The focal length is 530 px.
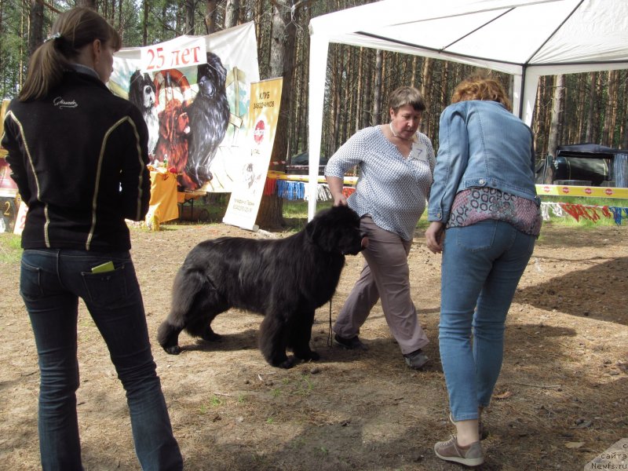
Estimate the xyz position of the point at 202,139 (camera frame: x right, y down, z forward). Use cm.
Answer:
(-214, -184, 1021)

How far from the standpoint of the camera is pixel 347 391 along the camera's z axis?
333 centimetres

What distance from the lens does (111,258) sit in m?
1.91

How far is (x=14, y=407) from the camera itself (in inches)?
120

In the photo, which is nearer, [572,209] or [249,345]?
[249,345]

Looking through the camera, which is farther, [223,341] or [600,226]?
[600,226]

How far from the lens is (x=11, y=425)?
9.26 ft

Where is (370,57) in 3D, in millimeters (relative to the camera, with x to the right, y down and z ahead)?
(2397, -7489, 22500)

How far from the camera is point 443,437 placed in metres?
2.72

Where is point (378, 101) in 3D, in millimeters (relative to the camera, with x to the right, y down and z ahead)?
(2137, -4416, 17625)

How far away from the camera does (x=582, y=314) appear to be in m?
4.94

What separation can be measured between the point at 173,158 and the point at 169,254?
156 inches

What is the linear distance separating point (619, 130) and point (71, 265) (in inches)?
1647

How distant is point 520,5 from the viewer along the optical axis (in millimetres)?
4242

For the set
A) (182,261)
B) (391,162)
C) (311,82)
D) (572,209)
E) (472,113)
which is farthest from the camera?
(572,209)

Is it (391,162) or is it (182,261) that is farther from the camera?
(182,261)

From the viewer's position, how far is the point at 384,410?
3039 mm

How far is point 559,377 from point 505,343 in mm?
723

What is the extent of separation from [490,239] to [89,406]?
2390 mm

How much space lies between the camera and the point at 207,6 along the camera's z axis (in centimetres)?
1491

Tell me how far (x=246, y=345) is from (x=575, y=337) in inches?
104

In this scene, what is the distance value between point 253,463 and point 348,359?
152cm

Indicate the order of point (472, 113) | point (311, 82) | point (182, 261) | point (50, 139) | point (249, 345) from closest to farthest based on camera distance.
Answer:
1. point (50, 139)
2. point (472, 113)
3. point (249, 345)
4. point (311, 82)
5. point (182, 261)
